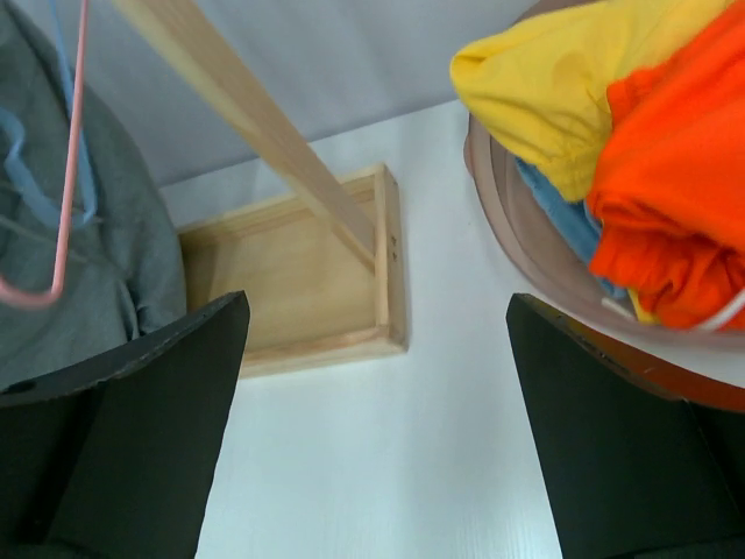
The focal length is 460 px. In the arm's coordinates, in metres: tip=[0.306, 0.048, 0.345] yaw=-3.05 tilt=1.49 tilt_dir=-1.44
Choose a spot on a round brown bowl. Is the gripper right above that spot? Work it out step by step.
Round brown bowl: pixel (506, 221)
Where the gripper would land: (526, 509)
Gap right in the image ≈ 0.041 m (as if seen from straight overhead; perspective puts the point's pixel left of the landing spot)
Gap up in the image ≈ 0.255 m
Image right, in the arm's axes = (cos(yaw), sin(yaw)) = (cos(-3.05), sin(-3.05)) = (-0.996, -0.091)
Image up, in the arm's axes = (-sin(yaw), cos(yaw)) = (0.091, -0.996)
Move = gap right × image right + gap up × image up = 0.041 × (-0.996, -0.091) + 0.255 × (0.091, -0.996) = (-0.018, -0.258) m
New position = tip + move = (0.306, 0.048) + (-0.018, -0.258) = (0.288, -0.210) m
Distance to move = √((-0.018)² + (-0.258)²) = 0.259 m
Lined up (within 0.02 m)? 0.259 ≥ 0.02, so no
